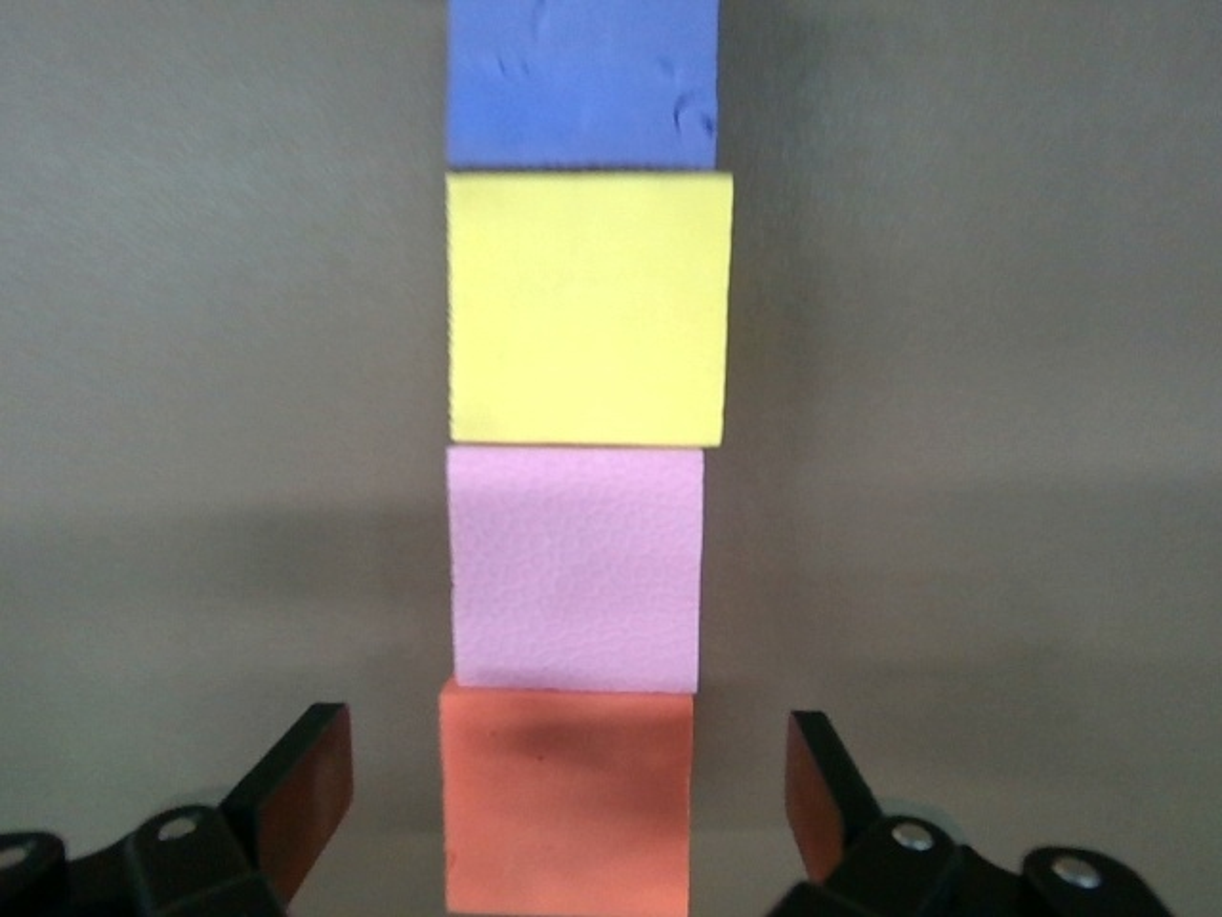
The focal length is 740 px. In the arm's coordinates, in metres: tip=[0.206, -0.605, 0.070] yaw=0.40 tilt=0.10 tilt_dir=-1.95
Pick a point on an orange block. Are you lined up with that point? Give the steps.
Orange block: pixel (566, 793)
Going straight down, the gripper lands at: (579, 709)
Gap right in the picture ≈ -0.004 m
Gap up in the picture ≈ -0.023 m
Picture right, in the arm's axes = (cos(yaw), sin(yaw)) = (cos(0.40), sin(0.40)) = (0.921, 0.389)
Picture up, in the arm's axes = (-sin(yaw), cos(yaw)) = (-0.389, 0.921)
Move = gap right * picture right + gap up * picture up = -0.004 * (0.921, 0.389) + (-0.023) * (-0.389, 0.921) = (0.005, -0.023) m
Target = tip + move = (0.206, -0.605) + (0.005, -0.023) = (0.211, -0.628) m
Length of the move = sqrt(0.005^2 + (-0.023)^2) = 0.024 m
Lined up (within 0.02 m)? 0.024 >= 0.02, so no
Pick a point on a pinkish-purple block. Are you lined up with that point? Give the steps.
Pinkish-purple block: pixel (575, 543)
Going straight down, the gripper lands at: (579, 709)
Gap right in the picture ≈ -0.001 m
Gap up in the picture ≈ 0.042 m
Picture right, in the arm's axes = (cos(yaw), sin(yaw)) = (cos(0.40), sin(0.40)) = (0.921, 0.389)
Picture up, in the arm's axes = (-sin(yaw), cos(yaw)) = (-0.389, 0.921)
Move = gap right * picture right + gap up * picture up = -0.001 * (0.921, 0.389) + 0.042 * (-0.389, 0.921) = (-0.017, 0.038) m
Target = tip + move = (0.206, -0.605) + (-0.017, 0.038) = (0.189, -0.567) m
Length of the move = sqrt((-0.017)^2 + 0.038^2) = 0.042 m
Lined up (within 0.02 m)? 0.042 >= 0.02, so no
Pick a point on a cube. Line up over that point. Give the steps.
Cube: pixel (562, 85)
Going straight down, the gripper lands at: (579, 709)
Gap right in the picture ≈ 0.000 m
Gap up in the picture ≈ 0.143 m
Picture right, in the arm's axes = (cos(yaw), sin(yaw)) = (cos(0.40), sin(0.40)) = (0.921, 0.389)
Picture up, in the arm's axes = (-sin(yaw), cos(yaw)) = (-0.389, 0.921)
Move = gap right * picture right + gap up * picture up = 0.000 * (0.921, 0.389) + 0.143 * (-0.389, 0.921) = (-0.056, 0.132) m
Target = tip + move = (0.206, -0.605) + (-0.056, 0.132) = (0.150, -0.473) m
Length of the move = sqrt((-0.056)^2 + 0.132^2) = 0.143 m
Lined up before the move (within 0.02 m)? 0.143 >= 0.02, so no
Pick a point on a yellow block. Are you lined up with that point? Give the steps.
Yellow block: pixel (587, 276)
Going straight down, the gripper lands at: (579, 709)
Gap right in the picture ≈ 0.004 m
Gap up in the picture ≈ 0.102 m
Picture right, in the arm's axes = (cos(yaw), sin(yaw)) = (cos(0.40), sin(0.40)) = (0.921, 0.389)
Picture up, in the arm's axes = (-sin(yaw), cos(yaw)) = (-0.389, 0.921)
Move = gap right * picture right + gap up * picture up = 0.004 * (0.921, 0.389) + 0.102 * (-0.389, 0.921) = (-0.036, 0.095) m
Target = tip + move = (0.206, -0.605) + (-0.036, 0.095) = (0.170, -0.510) m
Length of the move = sqrt((-0.036)^2 + 0.095^2) = 0.102 m
Lined up (within 0.02 m)? 0.102 >= 0.02, so no
